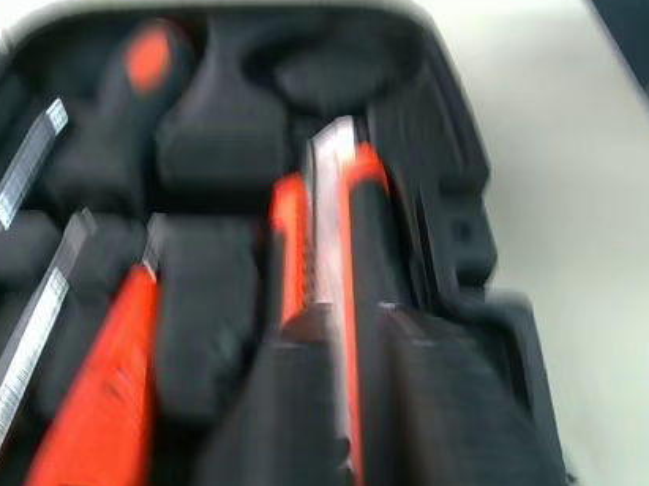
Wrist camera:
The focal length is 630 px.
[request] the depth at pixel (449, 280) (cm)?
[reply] 12.7 centimeters
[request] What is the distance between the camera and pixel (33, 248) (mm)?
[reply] 142 millimeters
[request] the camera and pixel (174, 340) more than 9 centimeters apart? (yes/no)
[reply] yes
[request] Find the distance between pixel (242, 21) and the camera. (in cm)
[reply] 22.3 centimeters
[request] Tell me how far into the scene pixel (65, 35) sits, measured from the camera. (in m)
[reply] 0.218 meters
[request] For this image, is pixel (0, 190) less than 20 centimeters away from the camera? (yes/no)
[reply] yes
